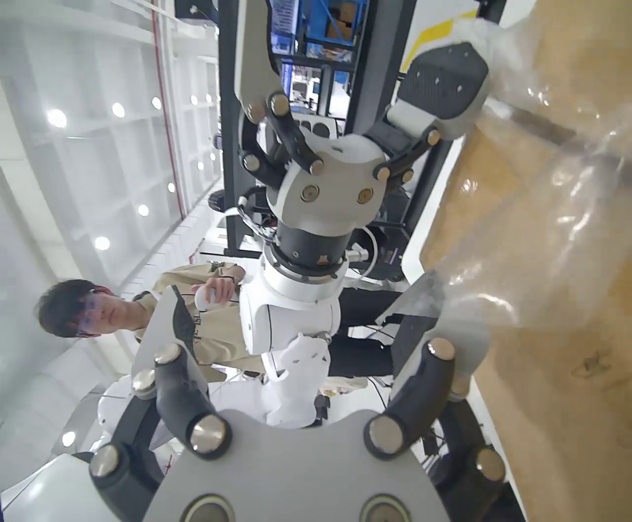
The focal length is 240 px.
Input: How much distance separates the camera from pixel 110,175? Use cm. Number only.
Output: 389.7
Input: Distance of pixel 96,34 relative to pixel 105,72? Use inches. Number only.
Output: 20.5
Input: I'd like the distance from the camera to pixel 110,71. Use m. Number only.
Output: 3.472
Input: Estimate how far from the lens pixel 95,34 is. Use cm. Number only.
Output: 307.9
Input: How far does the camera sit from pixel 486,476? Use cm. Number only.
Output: 6.1
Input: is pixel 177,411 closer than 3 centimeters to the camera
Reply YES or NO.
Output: NO
